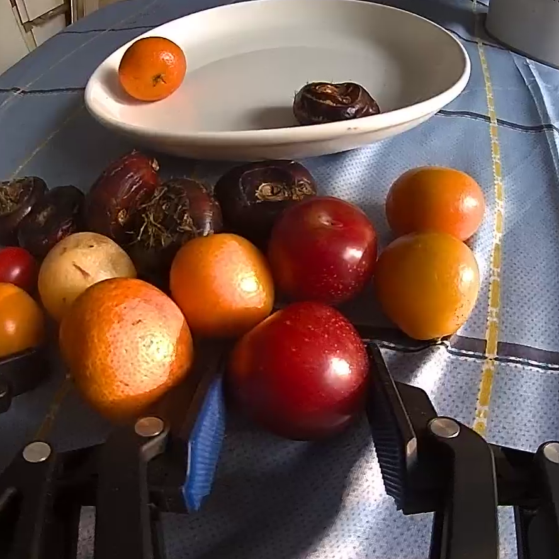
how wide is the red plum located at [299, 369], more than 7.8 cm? Nope.
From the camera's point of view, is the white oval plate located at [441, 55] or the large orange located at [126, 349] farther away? white oval plate
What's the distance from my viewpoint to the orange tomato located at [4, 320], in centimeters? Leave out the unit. 11.4
